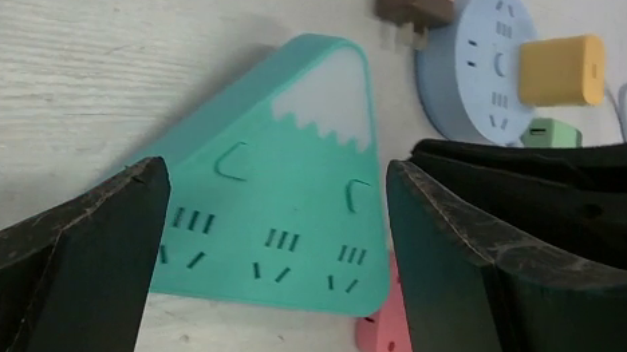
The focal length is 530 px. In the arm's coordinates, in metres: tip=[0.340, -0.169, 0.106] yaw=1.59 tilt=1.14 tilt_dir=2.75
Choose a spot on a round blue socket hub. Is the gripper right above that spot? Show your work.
Round blue socket hub: at (466, 71)
Going straight down, the gripper lands at: (192, 170)
Gap right in the image ≈ 0.179 m
Gap up in the image ≈ 0.057 m
Image right, in the arm's axes = (cos(yaw), sin(yaw)) = (cos(1.59), sin(1.59)) = (-0.019, 1.000)
Image up, in the arm's axes = (-sin(yaw), cos(yaw)) = (-1.000, -0.019)
Move = gap right · image right + gap up · image up = 0.179 · (-0.019, 1.000) + 0.057 · (-1.000, -0.019) = (-0.060, 0.178) m
Target = tip + move = (0.340, -0.169) + (-0.060, 0.178) = (0.280, 0.009) m
Distance to move = √((-0.060)² + 0.178²) = 0.188 m
Lined up (within 0.02 m)? 0.188 ≥ 0.02, so no
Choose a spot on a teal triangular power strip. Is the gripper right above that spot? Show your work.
Teal triangular power strip: at (275, 212)
Going straight down, the gripper lands at: (192, 170)
Gap right in the image ≈ 0.039 m
Gap up in the image ≈ -0.017 m
Image right, in the arm's axes = (cos(yaw), sin(yaw)) = (cos(1.59), sin(1.59)) = (-0.019, 1.000)
Image up, in the arm's axes = (-sin(yaw), cos(yaw)) = (-1.000, -0.019)
Move = gap right · image right + gap up · image up = 0.039 · (-0.019, 1.000) + (-0.017) · (-1.000, -0.019) = (0.016, 0.039) m
Target = tip + move = (0.340, -0.169) + (0.016, 0.039) = (0.356, -0.130) m
Distance to move = √(0.016² + 0.039²) = 0.042 m
Lined up (within 0.02 m)? 0.042 ≥ 0.02, so no
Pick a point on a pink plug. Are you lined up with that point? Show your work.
Pink plug: at (382, 339)
Going straight down, the gripper lands at: (192, 170)
Gap right in the image ≈ 0.128 m
Gap up in the image ≈ -0.090 m
Image right, in the arm's axes = (cos(yaw), sin(yaw)) = (cos(1.59), sin(1.59)) = (-0.019, 1.000)
Image up, in the arm's axes = (-sin(yaw), cos(yaw)) = (-1.000, -0.019)
Move = gap right · image right + gap up · image up = 0.128 · (-0.019, 1.000) + (-0.090) · (-1.000, -0.019) = (0.088, 0.130) m
Target = tip + move = (0.340, -0.169) + (0.088, 0.130) = (0.428, -0.039) m
Distance to move = √(0.088² + 0.130²) = 0.157 m
Lined up (within 0.02 m)? 0.157 ≥ 0.02, so no
